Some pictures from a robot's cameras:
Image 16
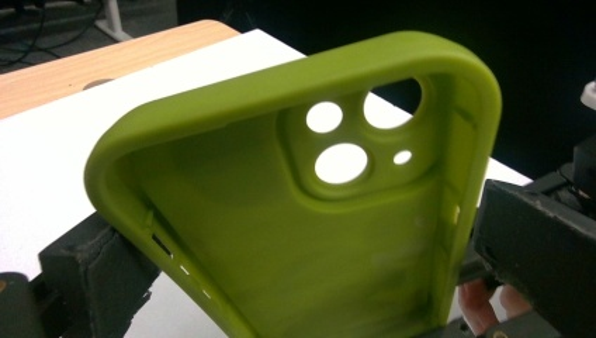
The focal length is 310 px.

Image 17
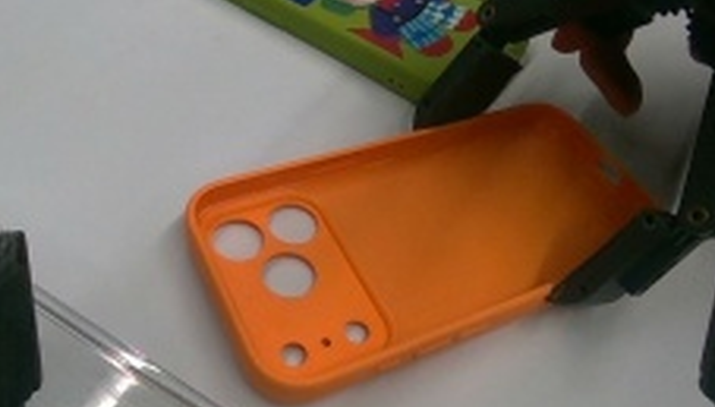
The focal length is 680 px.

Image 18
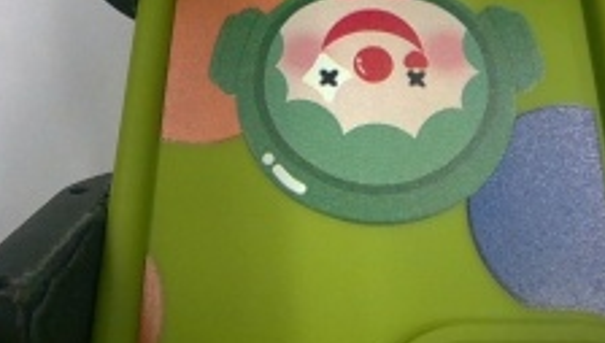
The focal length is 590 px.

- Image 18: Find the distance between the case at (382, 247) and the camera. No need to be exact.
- 3 inches.
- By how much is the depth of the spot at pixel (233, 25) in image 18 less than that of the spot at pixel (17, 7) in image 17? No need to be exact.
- 7 inches.
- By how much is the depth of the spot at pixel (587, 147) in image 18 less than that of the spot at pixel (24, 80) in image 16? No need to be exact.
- 10 inches.
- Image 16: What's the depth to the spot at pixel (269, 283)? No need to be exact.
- 4 inches.
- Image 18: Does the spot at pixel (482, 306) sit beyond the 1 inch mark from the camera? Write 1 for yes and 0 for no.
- 1
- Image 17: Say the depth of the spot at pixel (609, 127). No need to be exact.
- 11 inches.
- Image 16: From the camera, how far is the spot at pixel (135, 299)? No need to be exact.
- 3 inches.
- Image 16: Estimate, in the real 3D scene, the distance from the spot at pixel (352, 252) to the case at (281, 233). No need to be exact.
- 1 inch.
